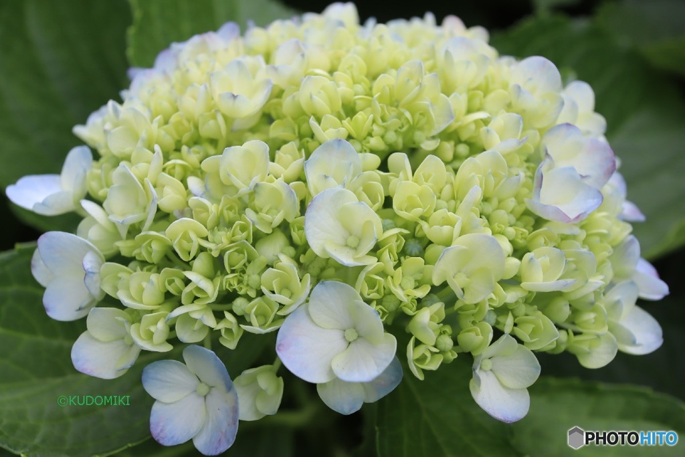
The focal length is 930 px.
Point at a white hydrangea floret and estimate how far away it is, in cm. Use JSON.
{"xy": [335, 337], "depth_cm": 22.3}
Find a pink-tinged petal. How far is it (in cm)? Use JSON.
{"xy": [309, 346], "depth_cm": 22.0}
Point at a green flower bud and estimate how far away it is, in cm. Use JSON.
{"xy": [152, 332], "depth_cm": 23.2}
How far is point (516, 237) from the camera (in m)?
0.240
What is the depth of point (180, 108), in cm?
25.6
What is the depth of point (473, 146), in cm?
25.7
